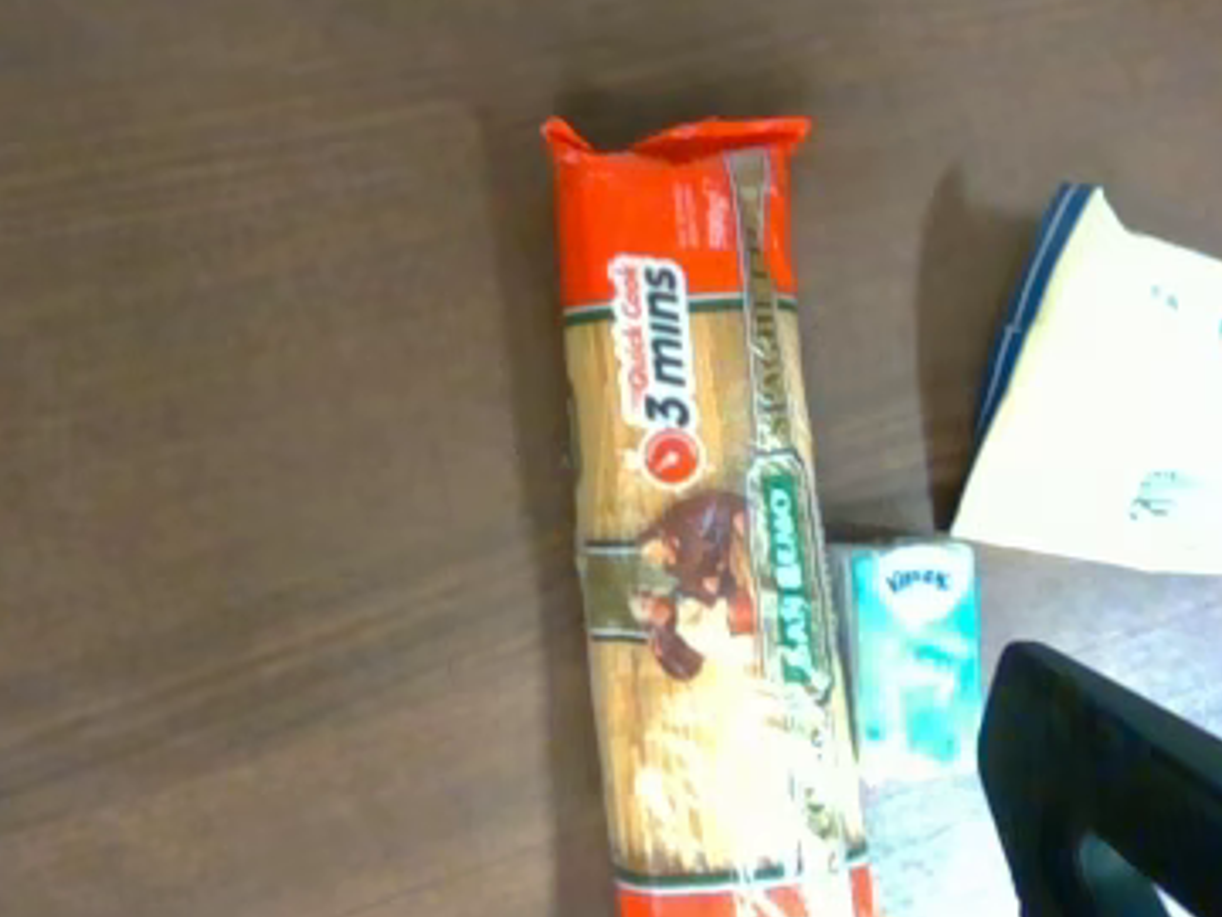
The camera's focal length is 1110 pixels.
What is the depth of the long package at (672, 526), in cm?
36.4
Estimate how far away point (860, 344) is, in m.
0.415
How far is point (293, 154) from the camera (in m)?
0.385
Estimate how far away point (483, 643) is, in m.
0.372
